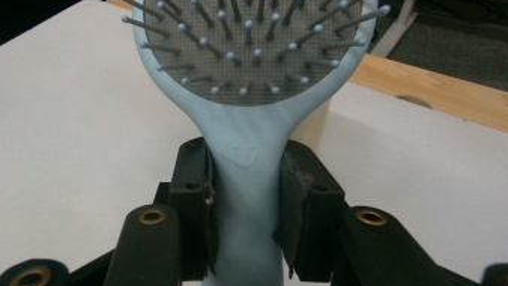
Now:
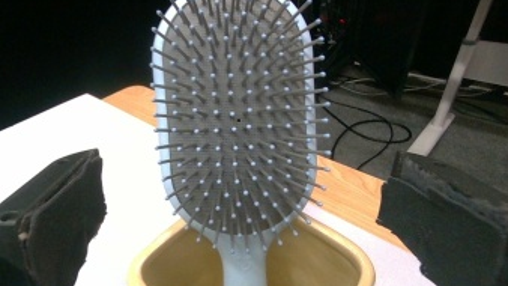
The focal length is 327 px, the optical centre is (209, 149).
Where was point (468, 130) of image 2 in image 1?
[427, 27]
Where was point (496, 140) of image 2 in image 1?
[451, 35]
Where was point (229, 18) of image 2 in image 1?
out of view
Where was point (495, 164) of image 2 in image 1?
[447, 57]
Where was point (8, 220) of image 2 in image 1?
on the gripper
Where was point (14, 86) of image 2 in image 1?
out of view
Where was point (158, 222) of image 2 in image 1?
hidden
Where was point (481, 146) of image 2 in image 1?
[437, 41]
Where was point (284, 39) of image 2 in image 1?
out of view
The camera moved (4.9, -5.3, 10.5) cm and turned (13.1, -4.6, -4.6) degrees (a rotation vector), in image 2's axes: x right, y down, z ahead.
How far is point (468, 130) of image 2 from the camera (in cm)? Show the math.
Match in image 1: (427, 27)
Lens distortion: small
With the camera's turn undone = (427, 27) rotated by (-13.1, 4.6, 4.6) degrees = (461, 121)
Shift in y = 121 - 130 = -9 px, too small to triangulate
Estimated depth ≈ 144.1 cm
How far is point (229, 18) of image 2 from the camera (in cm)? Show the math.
Match in image 1: out of view, so can't triangulate
Estimated depth ≈ 9.0 cm
